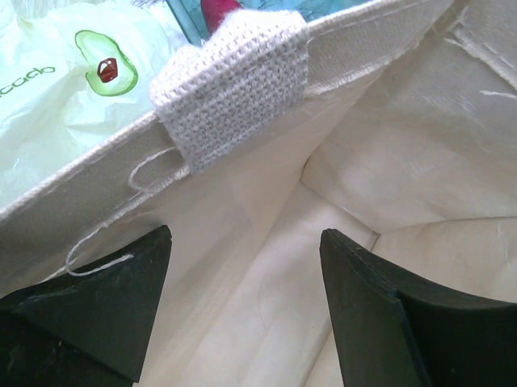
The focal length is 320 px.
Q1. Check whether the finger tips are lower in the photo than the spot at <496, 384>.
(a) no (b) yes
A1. (a) no

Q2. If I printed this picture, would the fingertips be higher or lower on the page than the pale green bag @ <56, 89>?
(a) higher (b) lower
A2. (b) lower

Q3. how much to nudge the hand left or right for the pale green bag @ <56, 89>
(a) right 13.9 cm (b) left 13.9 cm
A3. (b) left 13.9 cm

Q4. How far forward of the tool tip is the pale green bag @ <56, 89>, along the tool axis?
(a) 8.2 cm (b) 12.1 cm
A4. (b) 12.1 cm

